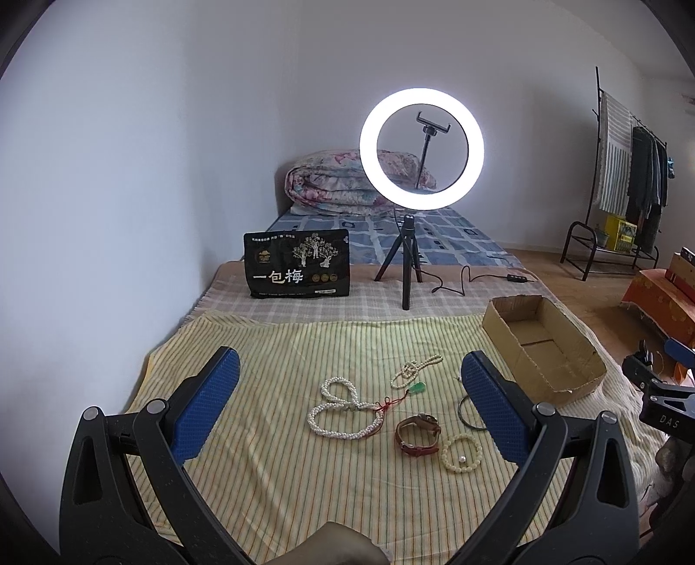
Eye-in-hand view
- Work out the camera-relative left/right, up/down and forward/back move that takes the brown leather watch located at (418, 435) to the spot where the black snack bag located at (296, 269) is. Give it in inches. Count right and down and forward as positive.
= (-8.2, -8.9, 11.2)
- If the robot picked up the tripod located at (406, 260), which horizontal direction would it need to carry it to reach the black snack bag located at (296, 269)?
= left
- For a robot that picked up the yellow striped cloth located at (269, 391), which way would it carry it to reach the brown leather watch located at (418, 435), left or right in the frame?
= right
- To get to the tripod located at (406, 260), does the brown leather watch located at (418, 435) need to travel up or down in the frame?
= up
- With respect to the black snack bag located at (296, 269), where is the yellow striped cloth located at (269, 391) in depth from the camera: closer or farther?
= closer
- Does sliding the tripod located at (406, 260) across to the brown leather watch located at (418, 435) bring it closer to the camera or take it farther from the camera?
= closer
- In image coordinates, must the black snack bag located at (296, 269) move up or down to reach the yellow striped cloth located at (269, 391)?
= down
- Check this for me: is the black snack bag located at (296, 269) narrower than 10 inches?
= Yep.
